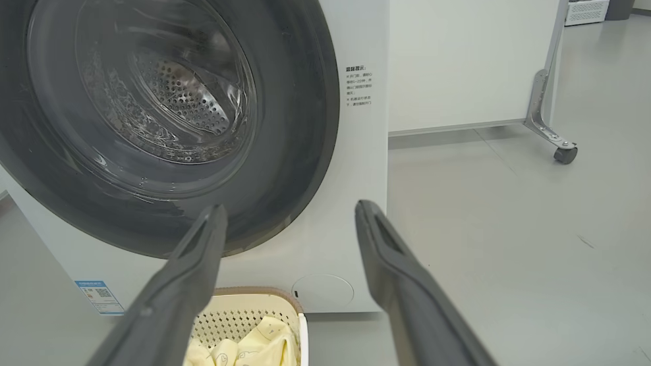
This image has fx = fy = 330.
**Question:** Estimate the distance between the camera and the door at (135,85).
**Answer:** About 0.415 metres.

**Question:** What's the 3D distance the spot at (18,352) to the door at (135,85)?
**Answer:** Close to 0.628 metres.

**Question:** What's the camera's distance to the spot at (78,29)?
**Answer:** Depth: 0.351 metres.

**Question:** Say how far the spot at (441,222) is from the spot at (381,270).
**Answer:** I get 0.802 metres.

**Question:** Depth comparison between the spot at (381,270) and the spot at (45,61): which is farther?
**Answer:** The spot at (45,61) is farther.

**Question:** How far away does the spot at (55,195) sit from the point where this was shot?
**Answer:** The camera is 0.420 metres from the spot at (55,195).

